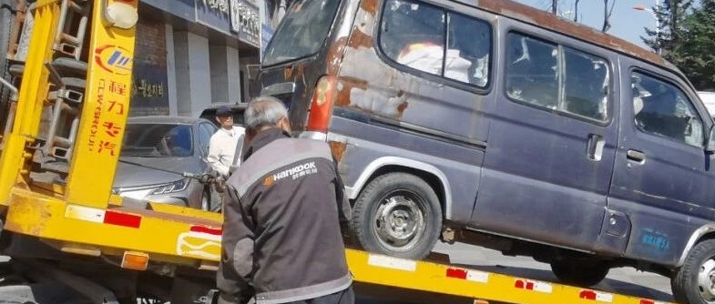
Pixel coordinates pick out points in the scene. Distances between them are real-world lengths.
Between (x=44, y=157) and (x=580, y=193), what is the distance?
3.48m

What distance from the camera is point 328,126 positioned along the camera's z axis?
14.9 feet

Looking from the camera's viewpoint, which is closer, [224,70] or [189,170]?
[189,170]

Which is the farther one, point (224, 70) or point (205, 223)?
point (224, 70)

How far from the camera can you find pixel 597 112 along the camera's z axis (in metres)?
5.56

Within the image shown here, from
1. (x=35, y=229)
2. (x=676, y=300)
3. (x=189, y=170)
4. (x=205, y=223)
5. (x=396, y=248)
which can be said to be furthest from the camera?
(x=189, y=170)

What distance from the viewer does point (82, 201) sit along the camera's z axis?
3406mm

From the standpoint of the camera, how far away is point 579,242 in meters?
5.42

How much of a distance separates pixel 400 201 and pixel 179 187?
13.2 feet

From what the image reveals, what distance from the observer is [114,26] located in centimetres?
342

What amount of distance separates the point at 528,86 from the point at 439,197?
988 millimetres

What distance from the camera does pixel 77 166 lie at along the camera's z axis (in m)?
3.37

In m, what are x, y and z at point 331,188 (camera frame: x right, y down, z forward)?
(-0.12, 0.16, 3.47)

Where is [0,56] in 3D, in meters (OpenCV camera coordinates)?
(-1.84, -0.49, 3.99)

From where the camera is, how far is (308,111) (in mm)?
4622

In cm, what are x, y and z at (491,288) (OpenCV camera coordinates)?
(81, 83, 483)

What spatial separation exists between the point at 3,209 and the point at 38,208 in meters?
0.60

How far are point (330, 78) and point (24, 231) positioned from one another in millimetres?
1913

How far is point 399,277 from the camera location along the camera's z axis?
440 cm

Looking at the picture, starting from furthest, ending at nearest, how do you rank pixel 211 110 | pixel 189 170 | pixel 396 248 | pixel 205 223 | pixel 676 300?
pixel 211 110
pixel 189 170
pixel 676 300
pixel 396 248
pixel 205 223

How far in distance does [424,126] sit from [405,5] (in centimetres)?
77

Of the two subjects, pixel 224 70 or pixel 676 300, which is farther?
pixel 224 70

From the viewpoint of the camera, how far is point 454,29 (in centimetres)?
503
